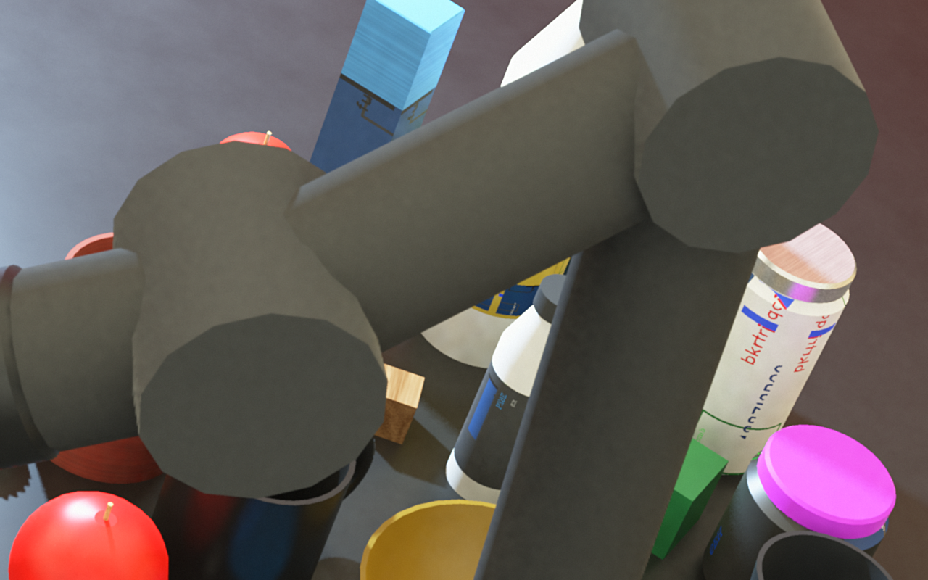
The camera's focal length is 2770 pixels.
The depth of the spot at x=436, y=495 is 1.56 m.
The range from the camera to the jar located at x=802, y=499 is 1.51 m.
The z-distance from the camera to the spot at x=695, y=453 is 1.59 m.
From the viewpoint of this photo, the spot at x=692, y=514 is 1.58 m away.
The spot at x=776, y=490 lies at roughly 1.52 m from the camera.
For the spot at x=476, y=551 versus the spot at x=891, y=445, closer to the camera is the spot at x=476, y=551.
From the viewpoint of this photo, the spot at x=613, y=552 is 1.03 m away.
